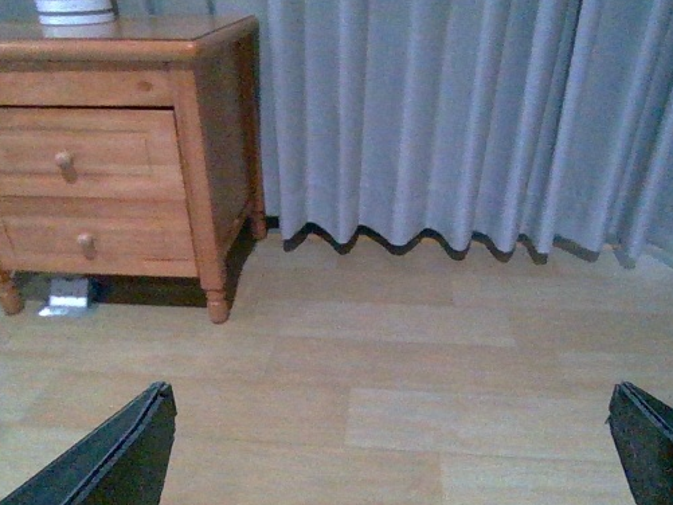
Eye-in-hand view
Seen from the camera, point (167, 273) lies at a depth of 92.5 centimetres.
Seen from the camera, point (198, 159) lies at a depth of 83.8 centimetres.
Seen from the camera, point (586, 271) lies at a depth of 119.8 centimetres.
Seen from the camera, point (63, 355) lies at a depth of 95.4 centimetres.
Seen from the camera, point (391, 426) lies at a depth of 80.8 centimetres.
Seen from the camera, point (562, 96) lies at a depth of 95.7 centimetres.
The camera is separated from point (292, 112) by 104.1 centimetres.
